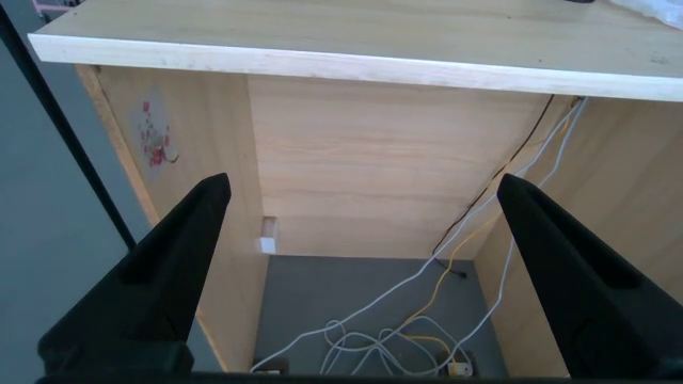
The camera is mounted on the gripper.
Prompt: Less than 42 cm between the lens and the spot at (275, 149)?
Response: nope

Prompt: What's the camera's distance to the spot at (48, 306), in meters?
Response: About 1.091 m from the camera.

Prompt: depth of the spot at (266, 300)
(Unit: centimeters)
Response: About 112.6 cm from the camera.

